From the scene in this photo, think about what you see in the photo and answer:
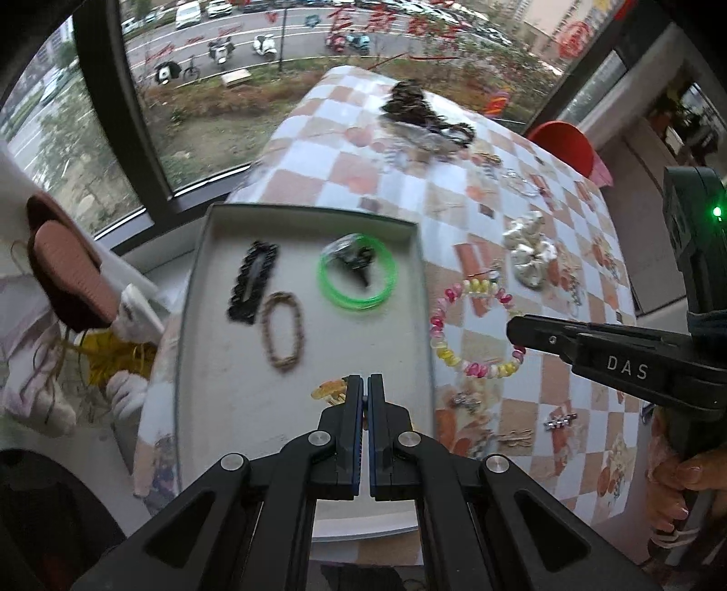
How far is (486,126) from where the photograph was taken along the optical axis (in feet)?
1.535

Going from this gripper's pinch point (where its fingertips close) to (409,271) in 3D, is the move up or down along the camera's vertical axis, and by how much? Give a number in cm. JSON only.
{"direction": "up", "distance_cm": 7.6}

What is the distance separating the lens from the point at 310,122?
341 millimetres

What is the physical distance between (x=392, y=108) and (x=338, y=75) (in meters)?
0.176

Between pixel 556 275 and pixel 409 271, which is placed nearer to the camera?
pixel 409 271

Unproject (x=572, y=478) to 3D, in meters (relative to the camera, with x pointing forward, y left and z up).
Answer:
(0.260, -0.289, -0.236)

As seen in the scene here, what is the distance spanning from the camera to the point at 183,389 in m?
0.186

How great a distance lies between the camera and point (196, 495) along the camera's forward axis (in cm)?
4.5

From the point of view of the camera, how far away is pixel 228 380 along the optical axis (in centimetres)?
21.6

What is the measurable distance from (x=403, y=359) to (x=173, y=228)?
80.0 centimetres

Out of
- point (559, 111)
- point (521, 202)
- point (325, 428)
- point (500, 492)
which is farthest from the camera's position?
point (559, 111)

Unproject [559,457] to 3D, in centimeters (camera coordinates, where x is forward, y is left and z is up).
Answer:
(26.7, -25.5, -19.3)

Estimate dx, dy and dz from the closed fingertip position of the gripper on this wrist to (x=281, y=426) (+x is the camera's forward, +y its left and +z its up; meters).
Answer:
(0.084, 0.072, -0.063)

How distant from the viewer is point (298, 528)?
0.042 metres

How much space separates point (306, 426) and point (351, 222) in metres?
0.195

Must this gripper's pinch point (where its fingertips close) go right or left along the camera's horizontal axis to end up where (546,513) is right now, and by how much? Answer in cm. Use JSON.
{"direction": "right", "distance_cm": 4.1}

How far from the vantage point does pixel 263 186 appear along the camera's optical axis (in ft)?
0.940

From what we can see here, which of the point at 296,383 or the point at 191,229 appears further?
the point at 191,229

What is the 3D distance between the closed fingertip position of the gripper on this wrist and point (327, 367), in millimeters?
116

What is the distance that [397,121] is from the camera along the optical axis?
385 mm

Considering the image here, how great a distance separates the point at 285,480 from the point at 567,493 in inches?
16.40

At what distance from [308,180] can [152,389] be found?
0.936 feet

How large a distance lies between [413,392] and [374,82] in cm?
56.6

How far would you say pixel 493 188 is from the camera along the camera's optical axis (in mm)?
387

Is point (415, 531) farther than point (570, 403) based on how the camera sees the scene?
No

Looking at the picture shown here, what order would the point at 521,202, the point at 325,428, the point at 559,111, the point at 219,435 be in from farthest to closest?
the point at 559,111 > the point at 521,202 > the point at 219,435 > the point at 325,428

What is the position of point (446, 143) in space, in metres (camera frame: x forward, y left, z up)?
(0.371, -0.126, 0.261)
